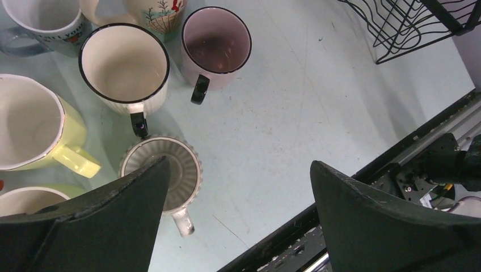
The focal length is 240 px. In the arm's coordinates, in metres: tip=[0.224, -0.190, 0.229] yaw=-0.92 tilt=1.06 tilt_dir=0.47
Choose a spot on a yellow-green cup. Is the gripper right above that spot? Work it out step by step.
Yellow-green cup: at (29, 122)
Going straight down, the gripper lands at: (202, 170)
Gap right in the image: about -0.198 m
Gap up in the image: about 0.057 m
Image right, in the arm's axes = (cos(yaw), sin(yaw)) = (cos(-0.92), sin(-0.92)) = (0.606, -0.796)
Image up, in the arm's axes = (-sin(yaw), cos(yaw)) = (0.796, 0.606)
Move = gap right * image right + gap up * image up = -0.198 * (0.606, -0.796) + 0.057 * (0.796, 0.606) = (-0.075, 0.192) m
Target = tip + move = (0.224, -0.190) + (-0.075, 0.192) = (0.149, 0.002) m
Length of the move = sqrt((-0.075)^2 + 0.192^2) = 0.206 m
Lined up (within 0.02 m)? 0.206 >= 0.02, so no
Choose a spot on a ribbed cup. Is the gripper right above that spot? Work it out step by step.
Ribbed cup: at (184, 170)
Going straight down, the gripper lands at: (202, 170)
Gap right in the image: about -0.019 m
Gap up in the image: about 0.001 m
Image right, in the arm's axes = (cos(yaw), sin(yaw)) = (cos(-0.92), sin(-0.92)) = (0.606, -0.796)
Image up, in the arm's axes = (-sin(yaw), cos(yaw)) = (0.796, 0.606)
Move = gap right * image right + gap up * image up = -0.019 * (0.606, -0.796) + 0.001 * (0.796, 0.606) = (-0.011, 0.016) m
Target = tip + move = (0.224, -0.190) + (-0.011, 0.016) = (0.213, -0.174) m
Length of the move = sqrt((-0.011)^2 + 0.016^2) = 0.019 m
Lined up (within 0.02 m)? 0.019 < 0.02, so yes
